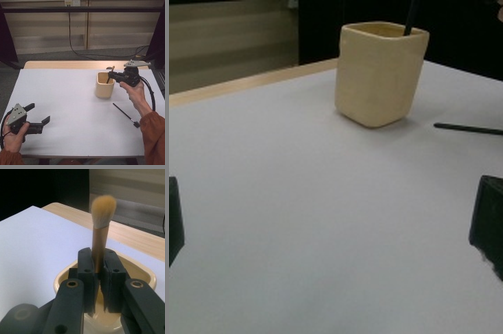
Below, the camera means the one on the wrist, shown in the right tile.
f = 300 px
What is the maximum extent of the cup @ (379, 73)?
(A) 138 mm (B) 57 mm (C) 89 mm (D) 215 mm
(A) 138 mm
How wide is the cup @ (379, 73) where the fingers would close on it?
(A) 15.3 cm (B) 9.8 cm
(B) 9.8 cm
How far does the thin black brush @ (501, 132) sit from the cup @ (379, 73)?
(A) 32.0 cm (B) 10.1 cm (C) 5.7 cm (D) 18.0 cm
(D) 18.0 cm
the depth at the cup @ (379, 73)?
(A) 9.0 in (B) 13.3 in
(B) 13.3 in
